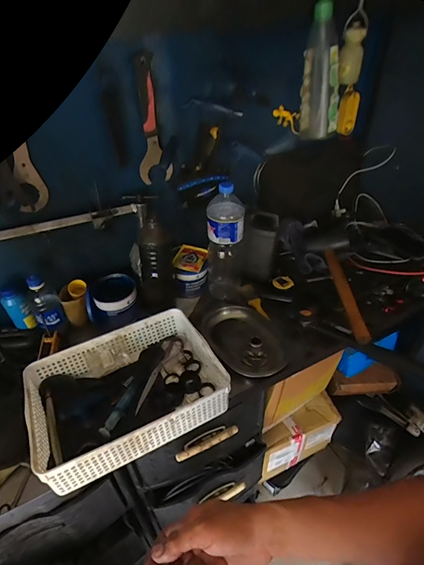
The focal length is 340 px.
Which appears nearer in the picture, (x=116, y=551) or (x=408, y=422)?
(x=116, y=551)

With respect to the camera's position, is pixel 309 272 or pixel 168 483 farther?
pixel 309 272

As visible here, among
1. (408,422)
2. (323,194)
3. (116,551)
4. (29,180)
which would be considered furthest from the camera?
(408,422)

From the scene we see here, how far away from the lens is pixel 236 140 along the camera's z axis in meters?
0.790

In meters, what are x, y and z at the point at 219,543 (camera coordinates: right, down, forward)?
(0.008, 0.286, 0.376)

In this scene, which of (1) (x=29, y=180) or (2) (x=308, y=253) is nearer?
(1) (x=29, y=180)

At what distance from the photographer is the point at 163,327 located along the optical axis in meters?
0.767

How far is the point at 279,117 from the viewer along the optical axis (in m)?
0.879

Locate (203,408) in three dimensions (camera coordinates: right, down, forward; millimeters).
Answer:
(-14, 215, 586)

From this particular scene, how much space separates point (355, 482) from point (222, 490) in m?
0.552

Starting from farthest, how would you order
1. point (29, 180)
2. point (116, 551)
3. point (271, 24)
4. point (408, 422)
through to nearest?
1. point (408, 422)
2. point (116, 551)
3. point (29, 180)
4. point (271, 24)

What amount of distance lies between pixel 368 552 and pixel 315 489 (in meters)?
1.052

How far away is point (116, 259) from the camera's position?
2.797 ft

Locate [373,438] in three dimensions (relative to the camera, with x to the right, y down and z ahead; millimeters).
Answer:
(542, 525, 1155)

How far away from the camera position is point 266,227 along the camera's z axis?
876mm

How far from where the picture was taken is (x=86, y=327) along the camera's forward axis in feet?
2.690

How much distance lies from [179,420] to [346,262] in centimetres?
58.8

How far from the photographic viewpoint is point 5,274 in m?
0.743

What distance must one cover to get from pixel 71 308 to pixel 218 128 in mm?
515

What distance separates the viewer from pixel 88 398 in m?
0.658

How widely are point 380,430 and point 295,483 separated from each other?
37.7 centimetres

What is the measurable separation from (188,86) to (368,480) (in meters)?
1.244

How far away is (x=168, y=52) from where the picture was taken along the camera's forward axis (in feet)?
2.128
